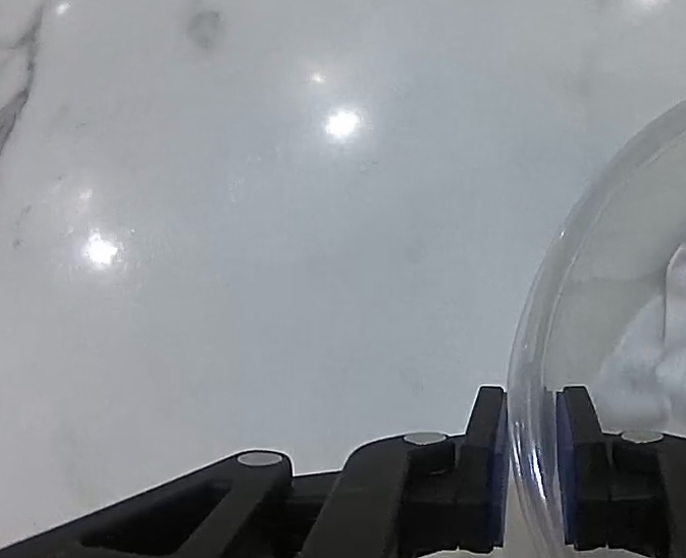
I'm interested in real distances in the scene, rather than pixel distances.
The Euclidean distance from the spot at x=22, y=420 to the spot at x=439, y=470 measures 13.2 cm.
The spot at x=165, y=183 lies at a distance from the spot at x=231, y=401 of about 6.5 cm.
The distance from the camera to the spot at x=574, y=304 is 16.4 cm.
